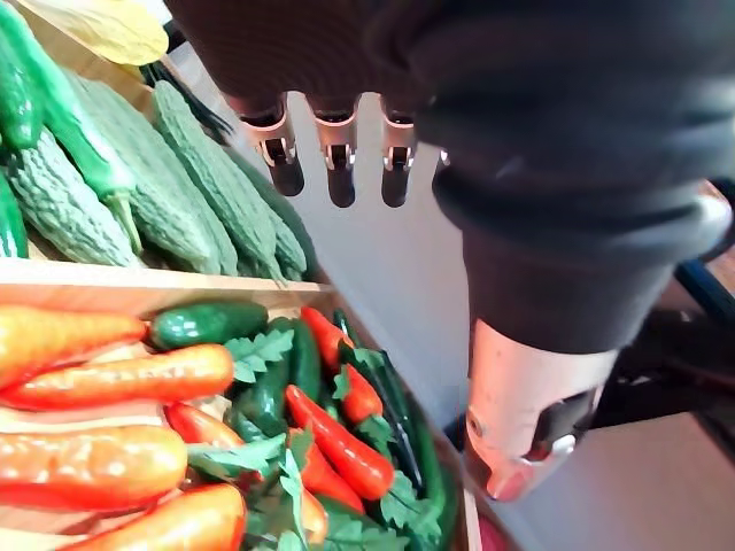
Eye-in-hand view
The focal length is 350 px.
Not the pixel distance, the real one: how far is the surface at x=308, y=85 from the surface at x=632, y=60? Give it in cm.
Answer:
5.5 cm
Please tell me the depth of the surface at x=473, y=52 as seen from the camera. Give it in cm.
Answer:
5.1 cm
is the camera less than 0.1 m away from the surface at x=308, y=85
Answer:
Yes
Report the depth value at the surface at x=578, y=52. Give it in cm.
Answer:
4.4 cm
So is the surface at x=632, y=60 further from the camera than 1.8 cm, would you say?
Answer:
Yes
